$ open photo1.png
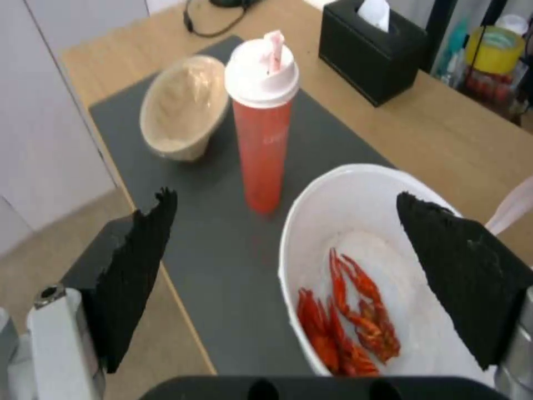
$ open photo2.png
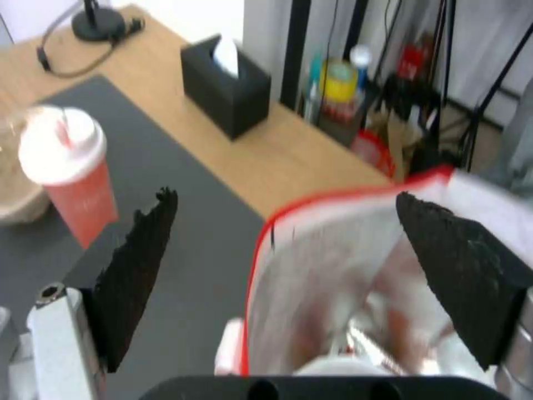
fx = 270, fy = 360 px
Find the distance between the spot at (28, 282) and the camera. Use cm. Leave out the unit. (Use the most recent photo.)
42.9
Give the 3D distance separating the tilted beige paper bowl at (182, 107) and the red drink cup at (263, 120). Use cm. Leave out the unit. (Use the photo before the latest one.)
28.0
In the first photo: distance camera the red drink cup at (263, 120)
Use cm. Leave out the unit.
31.9
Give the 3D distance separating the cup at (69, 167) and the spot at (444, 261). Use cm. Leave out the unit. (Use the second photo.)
36.9
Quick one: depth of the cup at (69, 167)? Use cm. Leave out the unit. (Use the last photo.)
31.3
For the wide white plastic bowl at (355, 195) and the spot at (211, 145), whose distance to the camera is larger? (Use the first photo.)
spot at (211, 145)
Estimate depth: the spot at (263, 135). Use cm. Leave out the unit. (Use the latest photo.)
67.8
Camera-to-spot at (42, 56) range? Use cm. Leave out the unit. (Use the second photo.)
69.5
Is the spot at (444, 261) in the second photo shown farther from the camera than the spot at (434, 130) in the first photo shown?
no
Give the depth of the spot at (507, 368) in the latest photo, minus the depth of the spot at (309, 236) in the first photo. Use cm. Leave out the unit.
-30.5
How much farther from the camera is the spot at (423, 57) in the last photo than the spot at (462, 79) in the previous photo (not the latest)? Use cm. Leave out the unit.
149.6
